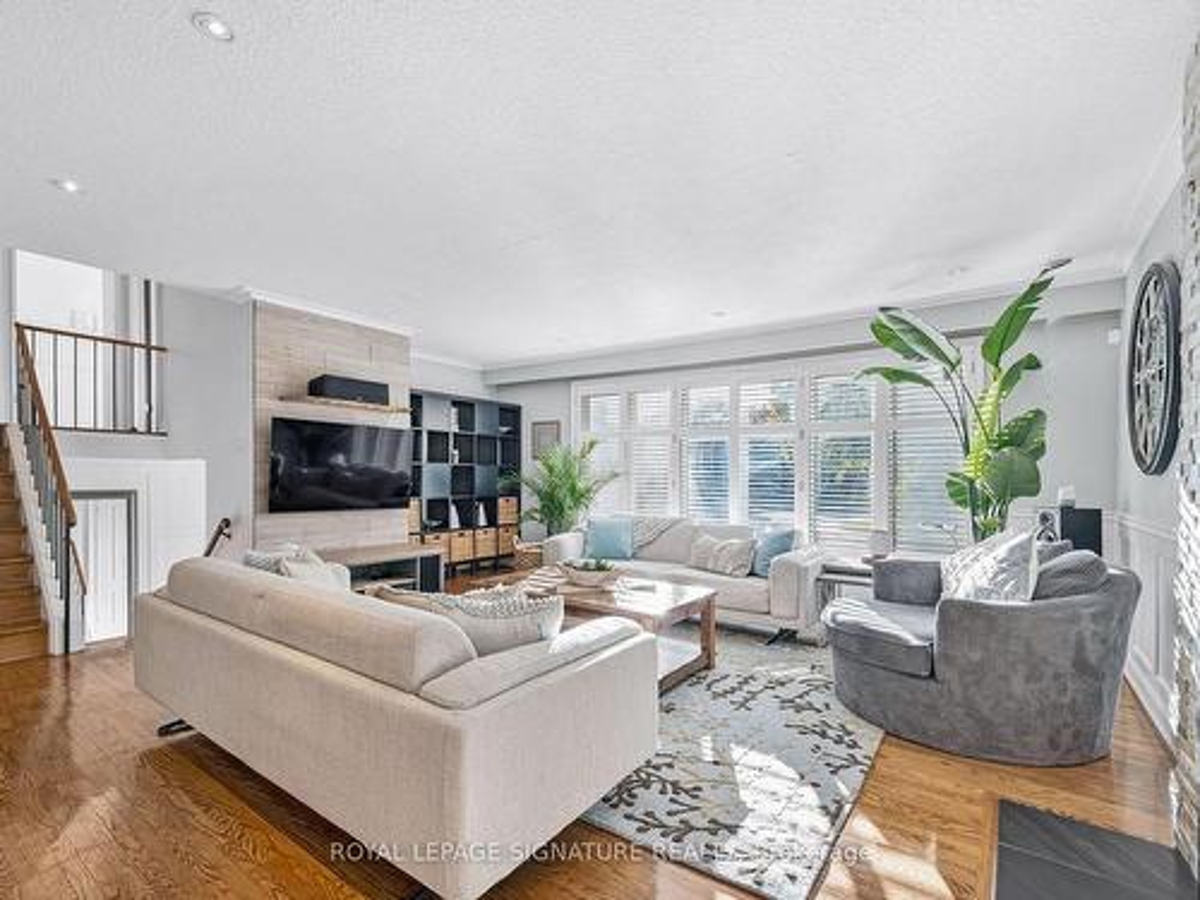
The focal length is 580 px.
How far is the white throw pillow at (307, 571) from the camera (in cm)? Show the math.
Endpoints: (281, 561), (343, 585)
Real span ≈ 30.6 cm
Span in pixels = sqrt((343 - 281)^2 + (585 - 561)^2) = 66 px
Distance = focal length * real span / span in pixels = 580 * 30.6 / 66 = 268.9 cm
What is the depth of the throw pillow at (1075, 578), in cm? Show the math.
Endpoints: (1036, 580), (1108, 569)
Real span ≈ 31.3 cm
Span in pixels = sqrt((1108 - 1036)^2 + (580 - 569)^2) = 73 px
Distance = focal length * real span / span in pixels = 580 * 31.3 / 73 = 248.7 cm
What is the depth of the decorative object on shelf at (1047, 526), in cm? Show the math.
Endpoints: (1047, 510), (1047, 542)
Real span ≈ 22.1 cm
Span in pixels = 542 - 510 = 32 px
Distance = focal length * real span / span in pixels = 580 * 22.1 / 32 = 400.6 cm
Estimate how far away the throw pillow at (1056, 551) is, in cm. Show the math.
Endpoints: (1037, 553), (1072, 549)
Real span ≈ 18.2 cm
Span in pixels = sqrt((1072 - 1037)^2 + (553 - 549)^2) = 35 px
Distance = focal length * real span / span in pixels = 580 * 18.2 / 35 = 301.6 cm
